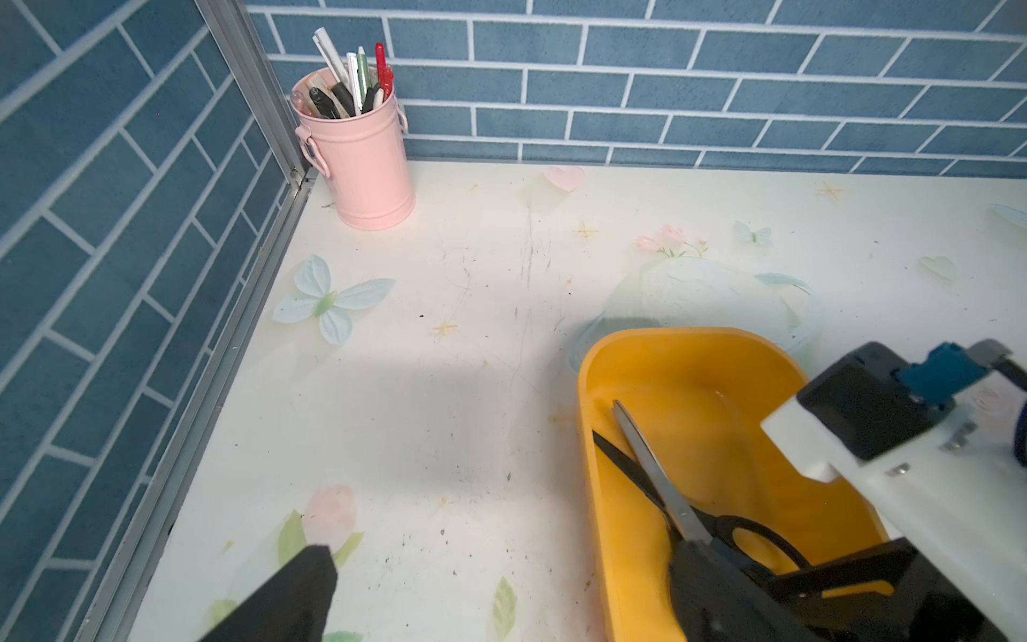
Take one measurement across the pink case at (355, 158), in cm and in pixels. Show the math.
Physical span ≈ 11.1 cm
Opposite edges: (349, 118), (368, 230)
Span in the image = √((368 − 349)² + (230 − 118)²) = 114 px
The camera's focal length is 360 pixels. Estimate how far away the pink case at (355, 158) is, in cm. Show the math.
Depth = focal length × physical span ÷ span in the image = 360 × 11.1 ÷ 114 = 35.1 cm
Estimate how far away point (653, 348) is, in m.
0.283
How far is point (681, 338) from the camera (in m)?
0.275
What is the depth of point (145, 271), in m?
0.319
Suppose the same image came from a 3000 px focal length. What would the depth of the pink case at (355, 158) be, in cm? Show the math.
Depth = focal length × physical span ÷ span in the image = 3000 × 11.1 ÷ 114 = 292.1 cm
